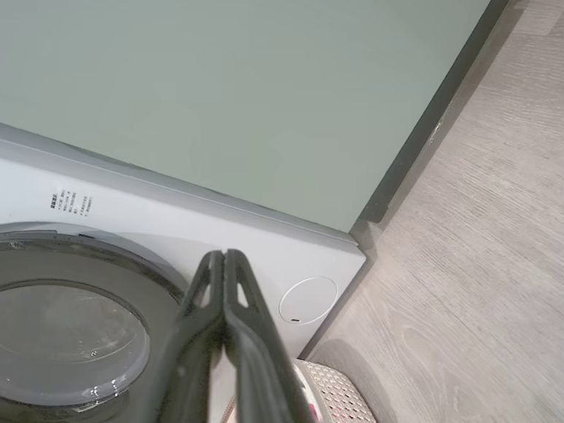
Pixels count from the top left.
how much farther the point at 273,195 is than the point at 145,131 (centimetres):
10.8
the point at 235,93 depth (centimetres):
45.5
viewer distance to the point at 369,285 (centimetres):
68.2
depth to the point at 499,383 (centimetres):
45.5
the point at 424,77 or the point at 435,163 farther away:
point at 435,163
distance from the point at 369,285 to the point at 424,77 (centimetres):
35.4
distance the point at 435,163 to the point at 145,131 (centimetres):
47.2
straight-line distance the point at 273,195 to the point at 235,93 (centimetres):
15.9
